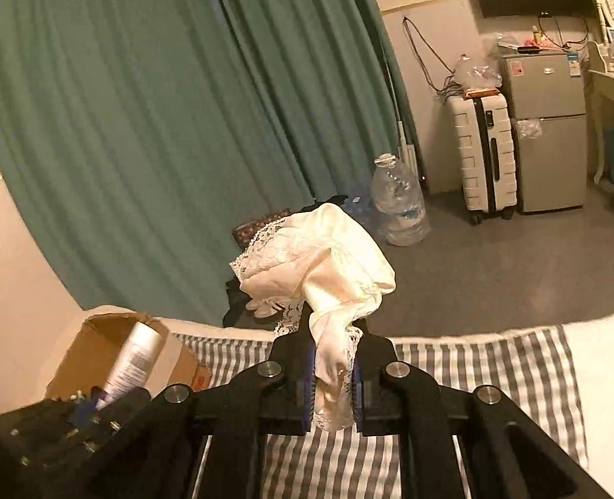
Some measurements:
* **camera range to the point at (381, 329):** 108.4 cm.
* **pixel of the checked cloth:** (478, 368)
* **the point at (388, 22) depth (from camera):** 120.3 cm.
